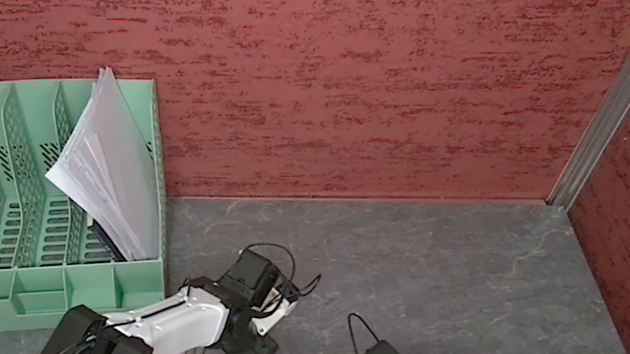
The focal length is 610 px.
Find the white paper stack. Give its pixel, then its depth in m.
(109, 157), 0.950 m
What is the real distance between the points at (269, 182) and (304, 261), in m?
0.199
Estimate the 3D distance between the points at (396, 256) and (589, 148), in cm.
41.3
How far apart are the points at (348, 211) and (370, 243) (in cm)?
9.3
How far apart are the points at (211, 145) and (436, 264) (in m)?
0.482
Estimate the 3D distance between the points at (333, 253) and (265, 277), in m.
0.351
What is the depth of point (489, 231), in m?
1.192
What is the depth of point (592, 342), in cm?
103.5
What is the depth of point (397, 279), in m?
1.115
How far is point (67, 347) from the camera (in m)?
0.566
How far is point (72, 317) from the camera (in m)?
0.577
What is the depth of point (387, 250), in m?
1.158
